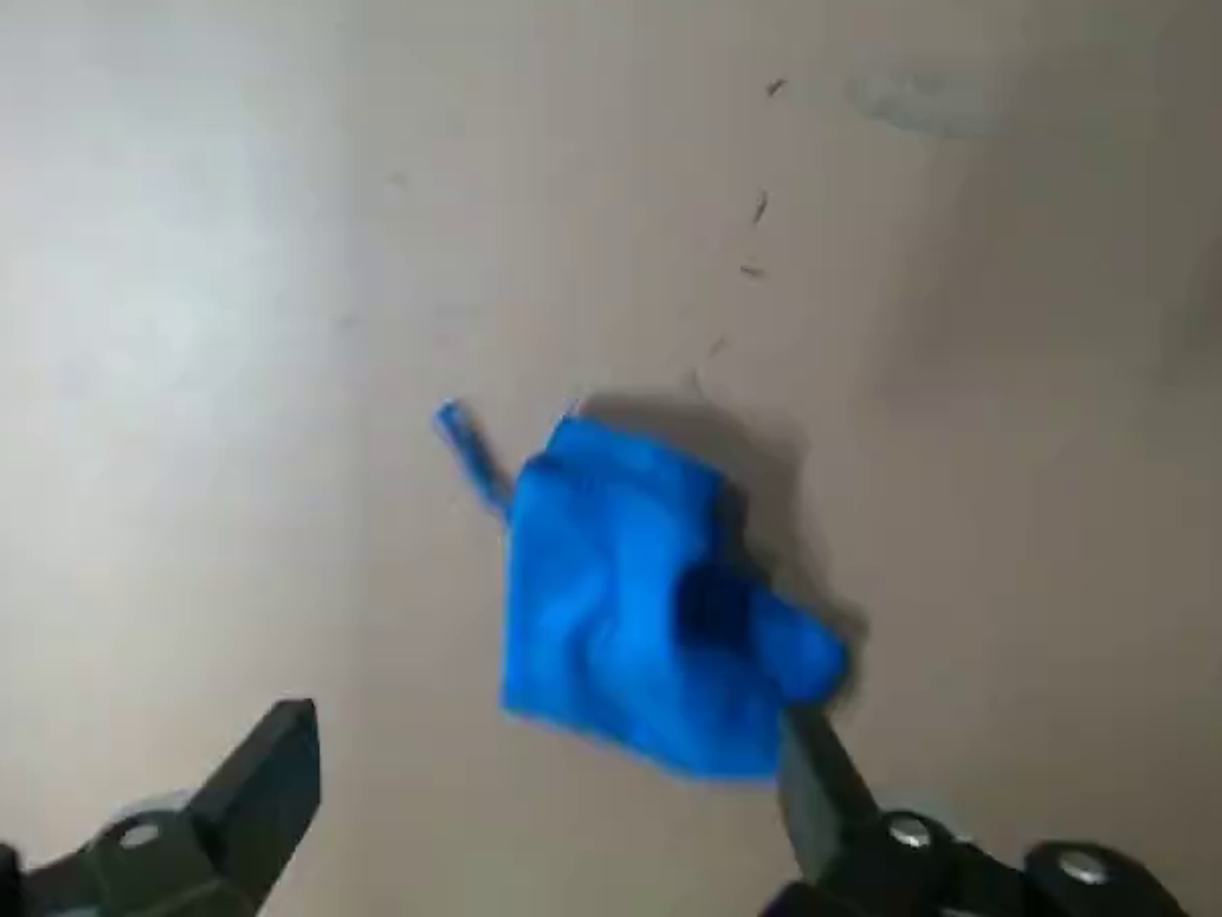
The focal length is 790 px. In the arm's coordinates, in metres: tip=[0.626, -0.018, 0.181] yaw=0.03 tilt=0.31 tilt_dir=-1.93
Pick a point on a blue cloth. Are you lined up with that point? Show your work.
Blue cloth: pixel (646, 644)
Where the gripper would land: (628, 402)
Error right in the image: about 0.012 m
Error up in the image: about -0.069 m
Image right, in the arm's axes = (cos(yaw), sin(yaw)) = (cos(0.03), sin(0.03)) = (1.000, 0.030)
Image up, in the arm's axes = (-sin(yaw), cos(yaw)) = (-0.030, 1.000)
Move = error right * image right + error up * image up = 0.012 * (1.000, 0.030) + (-0.069) * (-0.030, 1.000) = (0.014, -0.069) m
Target = tip + move = (0.626, -0.018) + (0.014, -0.069) = (0.640, -0.087) m
Length of the move = sqrt(0.014^2 + (-0.069)^2) = 0.070 m
Lined up (within 0.02 m)? 0.070 >= 0.02, so no
